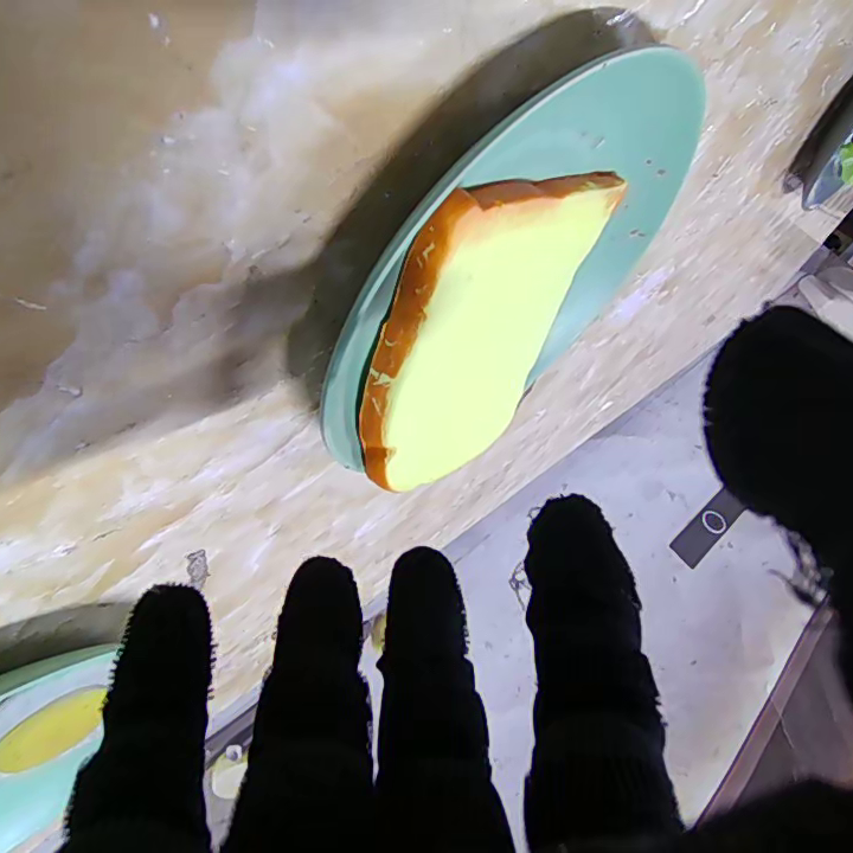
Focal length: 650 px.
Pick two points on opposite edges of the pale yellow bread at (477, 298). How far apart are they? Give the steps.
Real span ≈ 12.4 cm
Endpoints: (383, 487), (536, 183)
Span in pixels = √((536 − 383)² + (487 − 183)²) = 340 px
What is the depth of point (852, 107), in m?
0.406
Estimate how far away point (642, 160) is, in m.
0.247
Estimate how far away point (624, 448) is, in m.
0.771
